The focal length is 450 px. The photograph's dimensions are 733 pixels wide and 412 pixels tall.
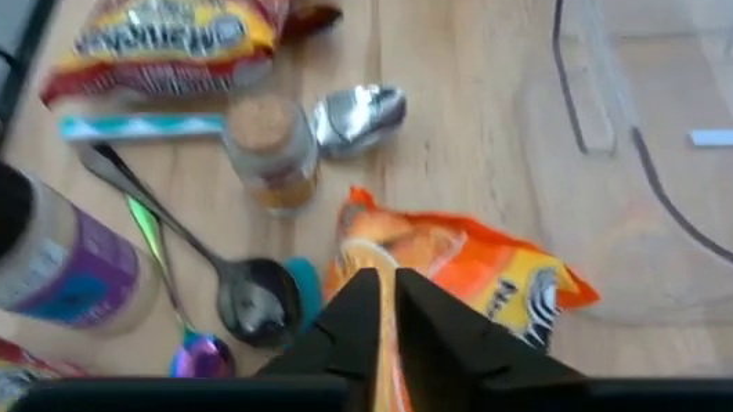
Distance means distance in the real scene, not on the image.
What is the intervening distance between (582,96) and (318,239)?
16.8cm

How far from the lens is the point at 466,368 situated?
0.06 m

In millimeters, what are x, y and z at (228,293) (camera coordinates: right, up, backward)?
(-63, -40, -201)

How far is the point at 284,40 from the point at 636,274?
0.771ft

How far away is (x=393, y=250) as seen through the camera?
18.0 centimetres

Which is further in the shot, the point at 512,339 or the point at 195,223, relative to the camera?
the point at 195,223

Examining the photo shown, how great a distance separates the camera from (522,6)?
11.35 inches

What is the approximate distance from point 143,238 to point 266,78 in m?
0.12

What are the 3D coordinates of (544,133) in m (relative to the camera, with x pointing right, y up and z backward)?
(0.096, 0.039, -0.248)

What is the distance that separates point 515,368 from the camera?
2.39 inches

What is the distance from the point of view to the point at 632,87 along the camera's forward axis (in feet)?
0.85

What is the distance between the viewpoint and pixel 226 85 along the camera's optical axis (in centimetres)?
24.0

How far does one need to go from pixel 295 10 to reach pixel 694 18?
0.804 feet

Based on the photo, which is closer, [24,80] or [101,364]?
[101,364]

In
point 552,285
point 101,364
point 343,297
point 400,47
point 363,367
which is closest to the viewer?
point 363,367

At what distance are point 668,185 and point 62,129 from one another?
0.33 meters

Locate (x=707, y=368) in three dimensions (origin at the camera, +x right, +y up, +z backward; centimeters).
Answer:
(14.4, -6.9, -19.5)

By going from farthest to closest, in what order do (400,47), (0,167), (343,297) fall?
(400,47), (0,167), (343,297)

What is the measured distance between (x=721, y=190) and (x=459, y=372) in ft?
0.77

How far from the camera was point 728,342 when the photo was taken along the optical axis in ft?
0.65

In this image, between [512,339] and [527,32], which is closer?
[512,339]

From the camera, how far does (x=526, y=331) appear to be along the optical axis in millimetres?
160

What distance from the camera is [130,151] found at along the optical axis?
25.3 cm
